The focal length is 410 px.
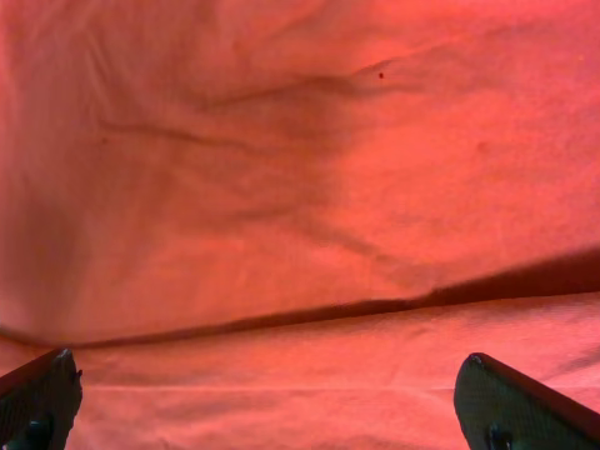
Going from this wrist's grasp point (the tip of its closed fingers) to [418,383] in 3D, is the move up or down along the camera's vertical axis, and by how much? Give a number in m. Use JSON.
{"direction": "down", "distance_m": 0.043}

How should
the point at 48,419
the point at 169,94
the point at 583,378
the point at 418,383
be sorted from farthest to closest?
the point at 169,94 > the point at 418,383 > the point at 583,378 > the point at 48,419

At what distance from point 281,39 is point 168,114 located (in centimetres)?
8.0

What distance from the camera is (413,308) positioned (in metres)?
0.201

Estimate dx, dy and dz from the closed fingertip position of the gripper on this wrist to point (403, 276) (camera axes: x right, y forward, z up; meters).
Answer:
(0.057, 0.106, 0.010)

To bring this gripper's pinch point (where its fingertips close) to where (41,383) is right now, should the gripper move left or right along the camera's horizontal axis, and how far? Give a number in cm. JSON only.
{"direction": "left", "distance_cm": 4.3}

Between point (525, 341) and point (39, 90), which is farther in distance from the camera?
point (39, 90)

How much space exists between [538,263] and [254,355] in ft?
0.493

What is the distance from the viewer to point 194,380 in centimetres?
25.1

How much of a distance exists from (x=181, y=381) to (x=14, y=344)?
0.166 m

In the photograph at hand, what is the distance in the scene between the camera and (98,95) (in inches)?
9.94

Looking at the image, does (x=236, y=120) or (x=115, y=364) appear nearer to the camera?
(x=236, y=120)

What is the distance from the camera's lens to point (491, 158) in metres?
0.182

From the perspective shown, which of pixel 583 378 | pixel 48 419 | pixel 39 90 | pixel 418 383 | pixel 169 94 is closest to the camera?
pixel 48 419

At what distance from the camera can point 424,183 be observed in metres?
0.192

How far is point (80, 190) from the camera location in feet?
0.878

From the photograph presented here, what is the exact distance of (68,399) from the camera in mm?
86

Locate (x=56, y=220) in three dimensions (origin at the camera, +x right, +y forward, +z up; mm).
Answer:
(-176, 279, 3)

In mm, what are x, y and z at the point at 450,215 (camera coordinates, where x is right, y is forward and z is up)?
(68, 190, 4)

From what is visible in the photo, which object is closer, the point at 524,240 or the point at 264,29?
the point at 524,240

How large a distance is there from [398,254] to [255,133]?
9.7 centimetres

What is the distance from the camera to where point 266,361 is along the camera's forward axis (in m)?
0.230

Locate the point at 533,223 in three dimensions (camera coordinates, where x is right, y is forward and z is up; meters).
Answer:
(0.099, 0.180, 0.001)

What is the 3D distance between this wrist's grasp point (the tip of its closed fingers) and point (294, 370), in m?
0.139

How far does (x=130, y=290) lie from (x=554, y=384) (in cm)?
23.7

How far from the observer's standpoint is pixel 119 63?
243 millimetres

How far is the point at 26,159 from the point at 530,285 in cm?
32.7
